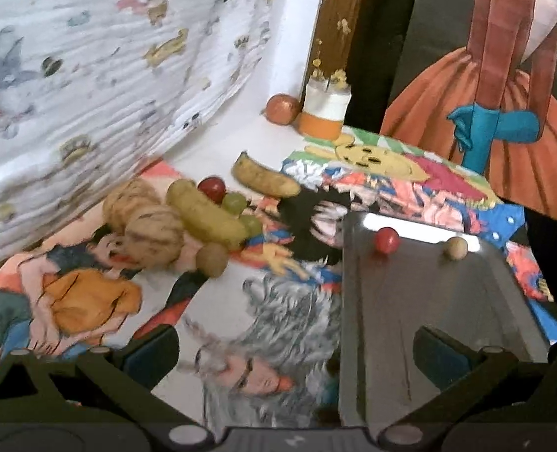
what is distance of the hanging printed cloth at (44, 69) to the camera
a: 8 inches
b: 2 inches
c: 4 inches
a: 8 inches
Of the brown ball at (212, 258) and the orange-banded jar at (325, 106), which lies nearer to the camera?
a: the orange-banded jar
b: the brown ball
b: the brown ball
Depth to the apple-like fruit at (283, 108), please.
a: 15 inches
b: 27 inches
b: 27 inches
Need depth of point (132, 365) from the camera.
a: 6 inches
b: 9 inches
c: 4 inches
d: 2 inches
c: 4 inches
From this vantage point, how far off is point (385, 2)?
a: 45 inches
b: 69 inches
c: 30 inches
c: 30 inches
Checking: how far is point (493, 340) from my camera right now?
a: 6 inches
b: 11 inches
b: 11 inches
